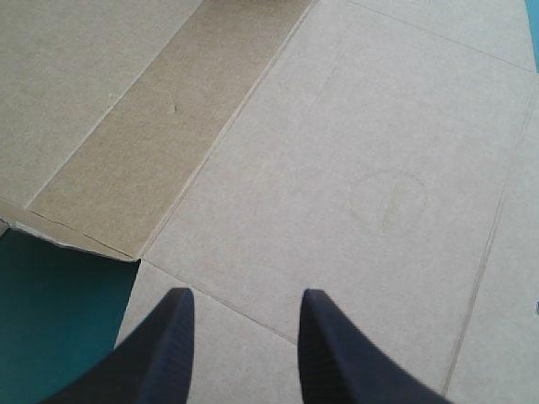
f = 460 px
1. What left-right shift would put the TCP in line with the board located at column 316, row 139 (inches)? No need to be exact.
Just about 2 inches to the right.
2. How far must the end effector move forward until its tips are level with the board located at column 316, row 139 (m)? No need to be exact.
The board located at column 316, row 139 is 0.22 metres ahead.
